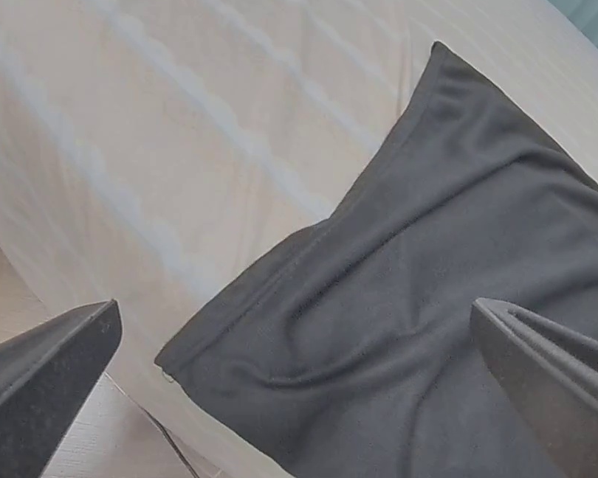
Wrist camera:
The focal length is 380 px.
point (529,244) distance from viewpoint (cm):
28.4
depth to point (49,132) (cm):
18.5
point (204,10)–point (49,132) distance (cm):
14.2
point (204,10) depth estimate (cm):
23.9
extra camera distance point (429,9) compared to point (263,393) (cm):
22.3
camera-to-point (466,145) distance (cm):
28.5
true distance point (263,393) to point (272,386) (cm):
0.6
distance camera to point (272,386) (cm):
18.6
